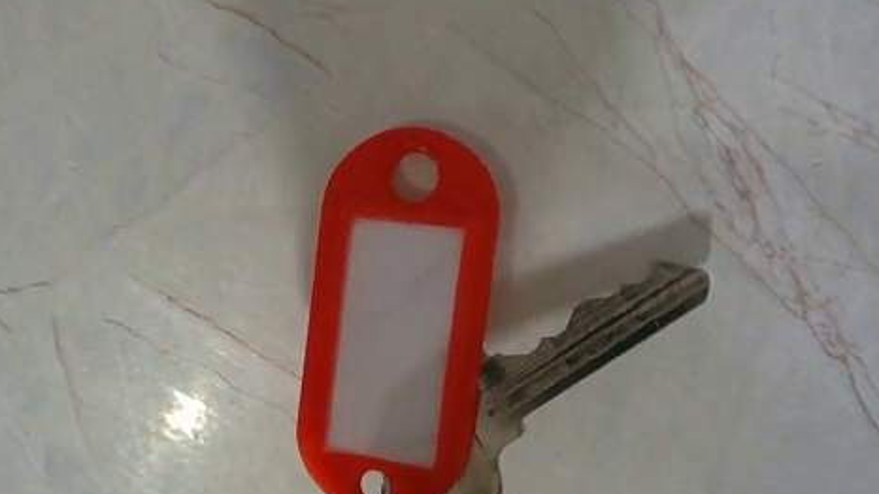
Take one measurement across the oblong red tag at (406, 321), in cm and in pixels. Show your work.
Actual size: about 2.1 cm
Edge pixels: (311, 310), (484, 330)
Size in the image = sqrt((484 - 311)^2 + (330 - 310)^2) = 174 px
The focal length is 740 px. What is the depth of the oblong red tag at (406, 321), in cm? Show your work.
Depth = focal length * actual size / size in the image = 740 * 2.1 / 174 = 8.9 cm
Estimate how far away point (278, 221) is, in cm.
9.8
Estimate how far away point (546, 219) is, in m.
0.091
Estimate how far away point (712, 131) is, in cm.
8.6
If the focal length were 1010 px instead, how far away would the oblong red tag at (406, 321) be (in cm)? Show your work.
Depth = focal length * actual size / size in the image = 1010 * 2.1 / 174 = 12.2 cm
